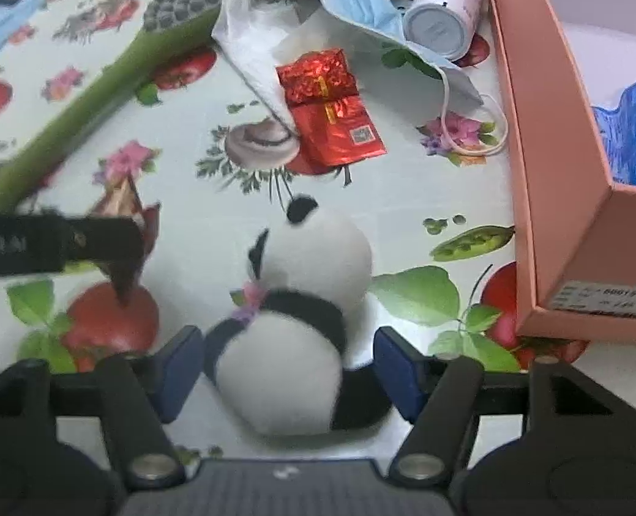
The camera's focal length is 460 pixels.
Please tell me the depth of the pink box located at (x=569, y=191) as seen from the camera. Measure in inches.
6.6in
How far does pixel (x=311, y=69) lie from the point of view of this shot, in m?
0.318m
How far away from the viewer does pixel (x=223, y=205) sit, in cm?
30.2cm
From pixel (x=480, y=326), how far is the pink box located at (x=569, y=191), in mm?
95mm
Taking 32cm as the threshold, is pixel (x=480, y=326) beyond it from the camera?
Nope
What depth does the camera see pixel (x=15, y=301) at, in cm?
27.7cm
